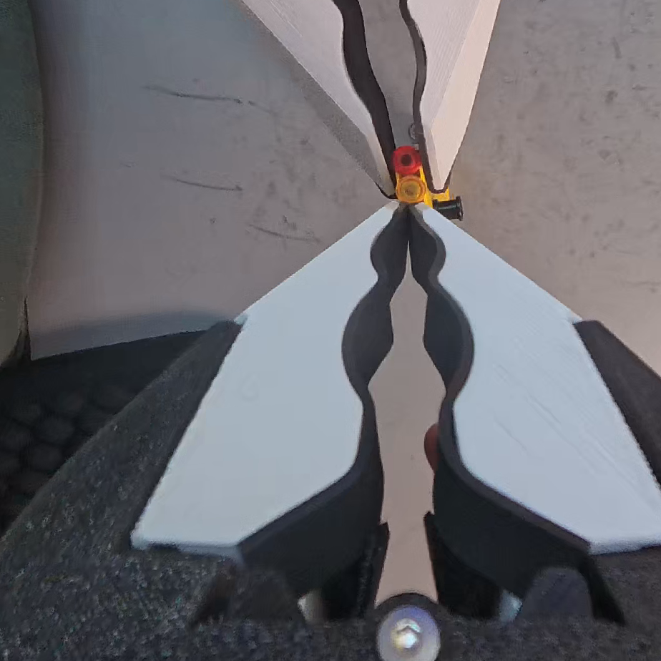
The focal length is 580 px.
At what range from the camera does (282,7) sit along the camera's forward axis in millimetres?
126

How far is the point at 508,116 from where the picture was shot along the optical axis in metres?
0.216

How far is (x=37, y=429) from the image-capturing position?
0.292 metres

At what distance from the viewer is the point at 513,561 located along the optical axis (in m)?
0.071

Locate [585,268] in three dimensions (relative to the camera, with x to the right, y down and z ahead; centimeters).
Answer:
(10.9, -2.7, 22.6)

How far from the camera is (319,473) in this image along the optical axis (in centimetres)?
7.4

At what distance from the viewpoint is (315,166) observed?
0.797 feet

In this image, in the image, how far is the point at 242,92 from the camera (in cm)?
24.1

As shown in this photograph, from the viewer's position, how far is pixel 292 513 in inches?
2.77

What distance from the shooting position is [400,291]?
250 millimetres
